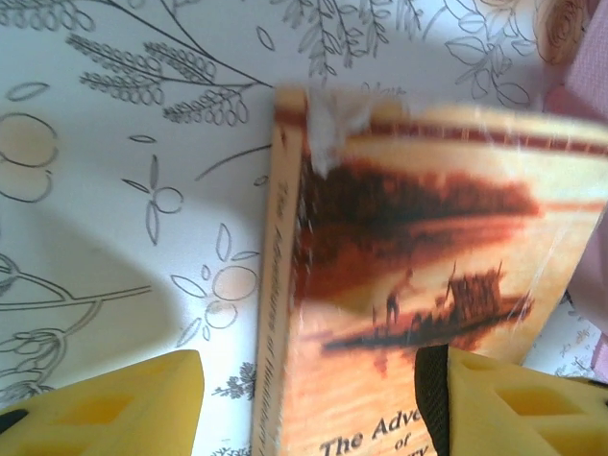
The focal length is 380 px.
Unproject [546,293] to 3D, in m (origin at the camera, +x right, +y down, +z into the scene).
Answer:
(0.091, 0.025, 0.139)

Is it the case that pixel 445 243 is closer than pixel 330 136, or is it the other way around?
pixel 330 136

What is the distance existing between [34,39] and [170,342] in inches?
2.93

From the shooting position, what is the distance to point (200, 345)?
0.348 feet

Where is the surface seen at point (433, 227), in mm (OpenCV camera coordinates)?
(34, 0, 97)

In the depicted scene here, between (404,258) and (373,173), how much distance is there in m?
0.03

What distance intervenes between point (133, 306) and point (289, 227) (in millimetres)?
44

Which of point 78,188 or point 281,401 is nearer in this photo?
point 78,188

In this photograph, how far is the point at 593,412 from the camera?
6.0cm

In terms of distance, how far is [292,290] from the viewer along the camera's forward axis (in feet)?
0.29

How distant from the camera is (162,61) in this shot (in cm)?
7.9

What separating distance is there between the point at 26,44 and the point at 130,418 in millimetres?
69

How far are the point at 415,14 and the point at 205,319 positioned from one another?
103 mm

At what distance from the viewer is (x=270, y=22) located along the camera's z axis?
0.282 ft

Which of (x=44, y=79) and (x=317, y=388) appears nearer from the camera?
(x=44, y=79)

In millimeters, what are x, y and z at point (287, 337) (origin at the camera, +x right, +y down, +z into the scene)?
(-4, 28, 94)

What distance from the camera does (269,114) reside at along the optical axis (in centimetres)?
9.3

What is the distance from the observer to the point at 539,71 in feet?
0.44

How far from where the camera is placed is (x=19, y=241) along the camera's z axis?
77 millimetres

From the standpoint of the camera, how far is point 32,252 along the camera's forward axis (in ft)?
0.26

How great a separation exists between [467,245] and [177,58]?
8.8 centimetres
